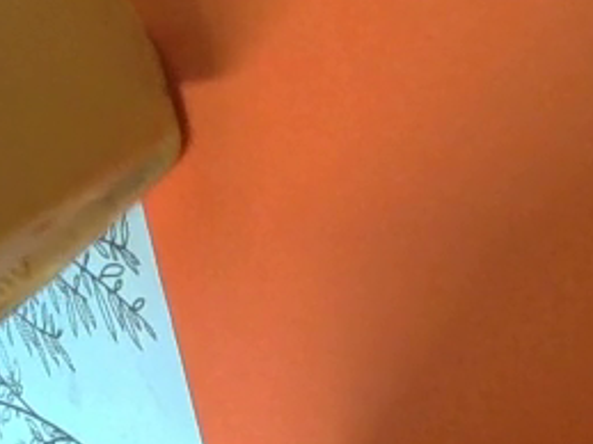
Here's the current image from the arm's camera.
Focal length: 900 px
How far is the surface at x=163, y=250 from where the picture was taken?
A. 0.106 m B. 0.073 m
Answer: A
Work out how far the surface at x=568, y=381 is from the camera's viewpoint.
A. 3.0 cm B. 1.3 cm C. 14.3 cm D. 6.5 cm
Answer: D
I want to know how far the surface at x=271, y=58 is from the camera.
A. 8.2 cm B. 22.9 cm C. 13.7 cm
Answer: A
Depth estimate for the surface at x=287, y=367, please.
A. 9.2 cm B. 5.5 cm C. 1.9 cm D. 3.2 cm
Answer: A
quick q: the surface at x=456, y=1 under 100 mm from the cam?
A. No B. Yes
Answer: B
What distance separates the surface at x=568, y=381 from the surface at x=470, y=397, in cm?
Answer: 1.0 cm
